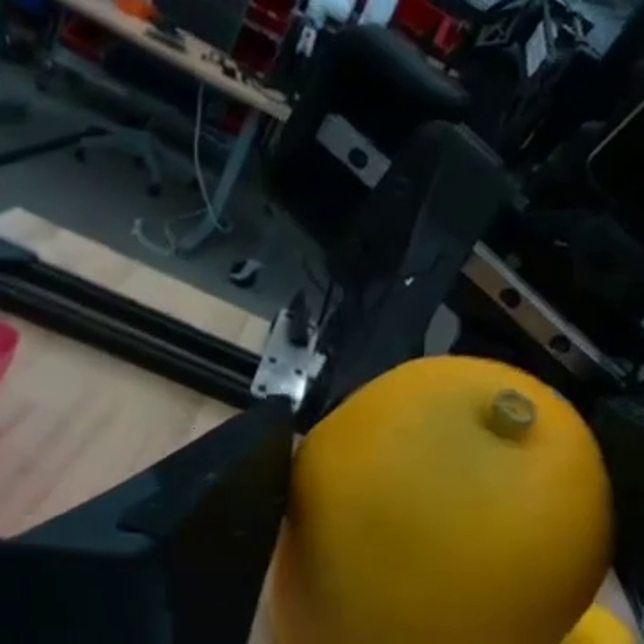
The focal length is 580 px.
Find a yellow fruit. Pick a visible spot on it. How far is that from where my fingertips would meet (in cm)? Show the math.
Where the fingertips would meet: at (452, 429), depth ≈ 11.0 cm
Yellow fruit: at (444, 548), depth ≈ 7.8 cm
Forward = object depth − fingertip depth = 7.8 − 11.0 = -3.2 cm
Right of the fingertips ≈ -0.4 cm
Down from the fingertips ≈ 1.1 cm
Total distance = √(forward² + right² + down²) = √((-3.2)² + (-0.4)² + 1.1²) = 3.4 cm
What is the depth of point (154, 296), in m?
0.635
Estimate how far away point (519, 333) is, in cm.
17.2
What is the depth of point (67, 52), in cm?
338.1
